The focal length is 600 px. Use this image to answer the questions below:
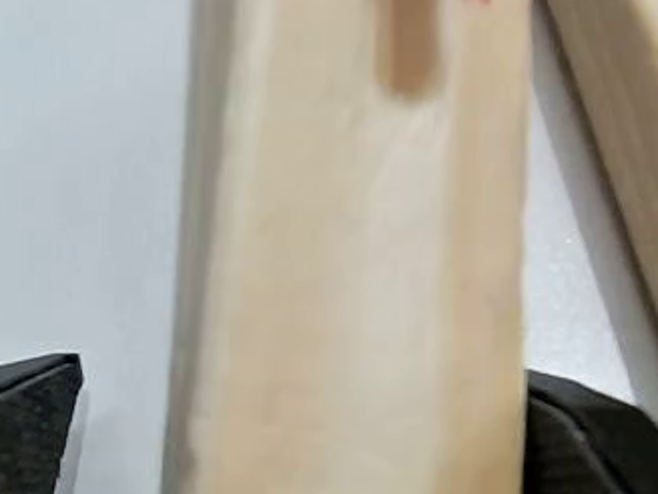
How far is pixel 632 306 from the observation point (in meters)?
0.112

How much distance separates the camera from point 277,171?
0.074 meters

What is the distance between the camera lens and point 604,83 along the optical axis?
0.124m

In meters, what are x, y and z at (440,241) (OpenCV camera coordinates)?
(0.013, 0.000, 0.075)

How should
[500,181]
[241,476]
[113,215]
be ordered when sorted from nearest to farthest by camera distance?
[241,476] → [500,181] → [113,215]

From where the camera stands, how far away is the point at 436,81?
8.2 cm

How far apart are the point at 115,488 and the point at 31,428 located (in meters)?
0.023

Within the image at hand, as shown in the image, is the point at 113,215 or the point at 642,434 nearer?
the point at 642,434

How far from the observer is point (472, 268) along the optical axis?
0.075 metres

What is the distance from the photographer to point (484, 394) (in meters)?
0.071

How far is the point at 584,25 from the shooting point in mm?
129

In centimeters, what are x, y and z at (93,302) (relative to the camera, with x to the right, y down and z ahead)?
(-4.2, 1.0, 10.6)

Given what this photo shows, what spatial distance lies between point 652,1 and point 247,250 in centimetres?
9.0

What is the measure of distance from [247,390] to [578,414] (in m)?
0.038

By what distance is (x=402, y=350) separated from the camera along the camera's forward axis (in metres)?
0.068

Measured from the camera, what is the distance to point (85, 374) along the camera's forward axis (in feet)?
0.336

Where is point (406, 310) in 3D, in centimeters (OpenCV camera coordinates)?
(0.9, 0.7, 7.0)

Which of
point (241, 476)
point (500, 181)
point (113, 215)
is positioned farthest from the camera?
point (113, 215)

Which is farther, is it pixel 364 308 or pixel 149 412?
pixel 149 412

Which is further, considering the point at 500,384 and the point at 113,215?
the point at 113,215
